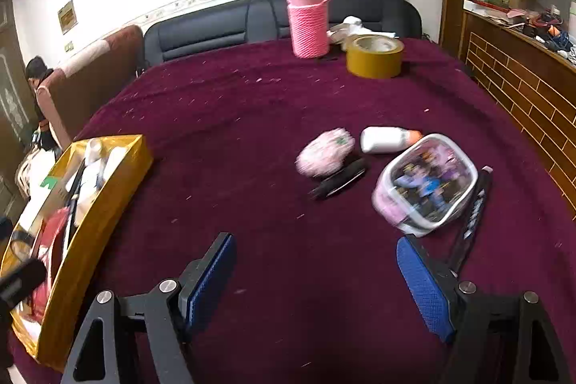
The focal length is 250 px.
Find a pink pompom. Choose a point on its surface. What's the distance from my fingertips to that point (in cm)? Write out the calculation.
Where the fingertips would meet: at (318, 236), depth ≈ 12.9 cm
Pink pompom: at (323, 155), depth ≈ 22.6 cm
Ahead = object depth − fingertip depth = 22.6 − 12.9 = 9.7 cm
Right of the fingertips ≈ 0.6 cm
Down from the fingertips ≈ -4.9 cm
Total distance = √(ahead² + right² + down²) = √(9.7² + 0.6² + (-4.9)²) = 10.9 cm
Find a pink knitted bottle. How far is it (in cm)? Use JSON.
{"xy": [308, 11], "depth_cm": 41.5}
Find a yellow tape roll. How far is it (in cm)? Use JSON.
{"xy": [374, 56], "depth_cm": 37.8}
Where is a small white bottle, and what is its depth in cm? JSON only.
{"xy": [376, 139], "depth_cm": 24.9}
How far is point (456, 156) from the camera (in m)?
0.213
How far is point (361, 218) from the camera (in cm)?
20.9
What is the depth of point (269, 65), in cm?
47.5
